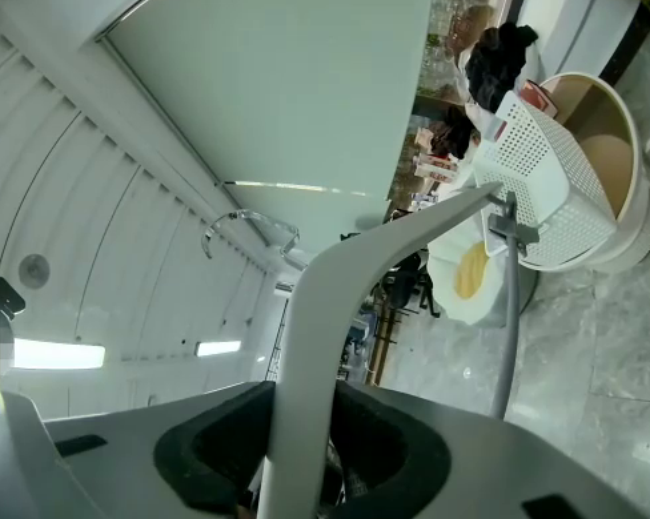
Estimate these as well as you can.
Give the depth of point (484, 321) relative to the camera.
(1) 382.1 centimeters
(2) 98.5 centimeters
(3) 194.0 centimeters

2

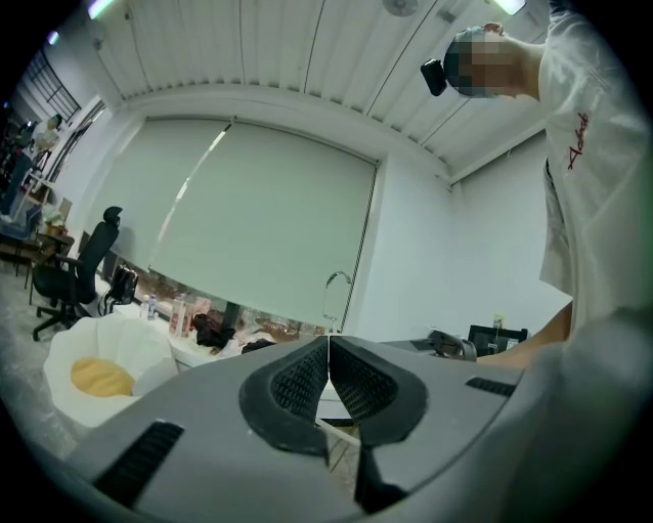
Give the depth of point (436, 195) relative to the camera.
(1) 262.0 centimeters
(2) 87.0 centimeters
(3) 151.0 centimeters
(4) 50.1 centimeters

3

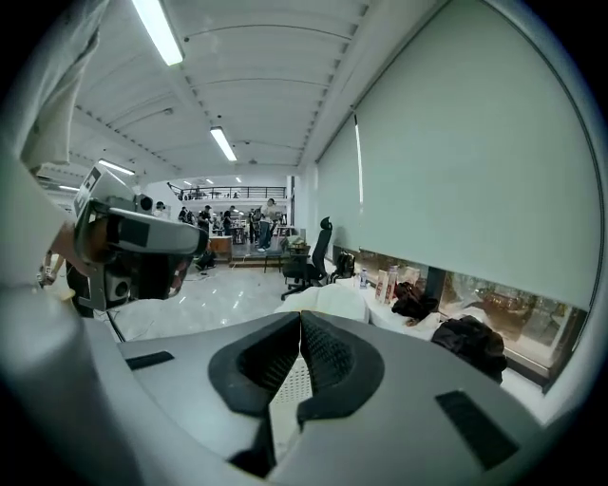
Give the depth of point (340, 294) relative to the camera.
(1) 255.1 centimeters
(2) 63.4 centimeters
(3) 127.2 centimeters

3

